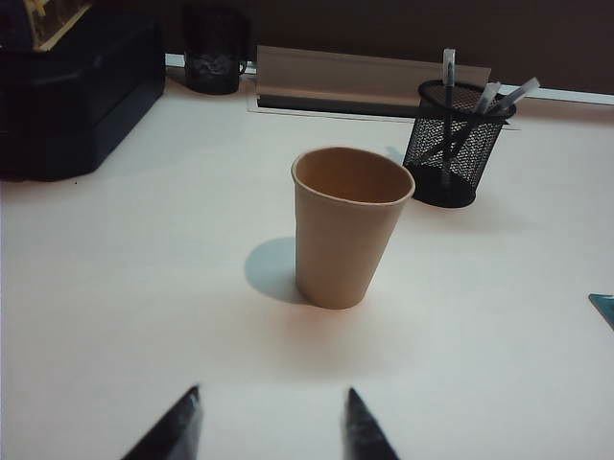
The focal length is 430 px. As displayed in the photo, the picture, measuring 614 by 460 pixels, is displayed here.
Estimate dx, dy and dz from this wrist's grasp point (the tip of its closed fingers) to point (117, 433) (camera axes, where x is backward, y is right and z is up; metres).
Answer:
(-0.122, -0.089, -0.063)

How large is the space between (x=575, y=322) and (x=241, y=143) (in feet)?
1.196

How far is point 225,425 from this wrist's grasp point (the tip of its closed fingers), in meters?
0.152

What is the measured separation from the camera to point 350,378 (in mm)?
260

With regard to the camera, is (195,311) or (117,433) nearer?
(117,433)

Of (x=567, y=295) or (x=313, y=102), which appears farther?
(x=313, y=102)

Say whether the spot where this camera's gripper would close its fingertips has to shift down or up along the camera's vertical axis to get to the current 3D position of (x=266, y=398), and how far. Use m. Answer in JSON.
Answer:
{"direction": "down", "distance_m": 0.055}

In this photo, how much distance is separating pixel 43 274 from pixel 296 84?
1.540 ft

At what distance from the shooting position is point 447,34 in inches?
26.94

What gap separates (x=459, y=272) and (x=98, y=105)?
0.342m

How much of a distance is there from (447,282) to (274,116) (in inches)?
13.13

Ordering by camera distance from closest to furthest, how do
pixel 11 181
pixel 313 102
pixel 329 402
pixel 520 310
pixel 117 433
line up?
pixel 117 433 → pixel 329 402 → pixel 520 310 → pixel 11 181 → pixel 313 102

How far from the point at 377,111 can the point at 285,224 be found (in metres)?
0.325

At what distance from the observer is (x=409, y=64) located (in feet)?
2.197

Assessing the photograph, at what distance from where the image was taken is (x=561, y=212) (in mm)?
458

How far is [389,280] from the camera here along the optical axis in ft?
1.101

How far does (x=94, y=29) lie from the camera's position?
0.452 meters

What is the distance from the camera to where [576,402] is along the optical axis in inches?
10.50

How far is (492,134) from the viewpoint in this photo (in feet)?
1.314

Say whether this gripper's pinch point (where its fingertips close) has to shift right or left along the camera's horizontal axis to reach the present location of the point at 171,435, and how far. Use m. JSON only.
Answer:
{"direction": "left", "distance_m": 0.017}

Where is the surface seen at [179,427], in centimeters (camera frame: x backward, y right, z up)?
(-8.0, -2.5, -3.6)

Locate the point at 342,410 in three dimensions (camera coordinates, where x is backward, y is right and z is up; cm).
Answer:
(-24.3, 1.5, -10.0)

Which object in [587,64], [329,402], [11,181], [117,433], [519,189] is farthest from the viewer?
[587,64]

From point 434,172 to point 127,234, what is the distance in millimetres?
281

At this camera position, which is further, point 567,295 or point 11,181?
point 11,181

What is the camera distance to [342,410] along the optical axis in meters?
0.243

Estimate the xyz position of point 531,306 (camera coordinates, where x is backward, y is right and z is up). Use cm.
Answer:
(-33.4, 16.4, -5.7)
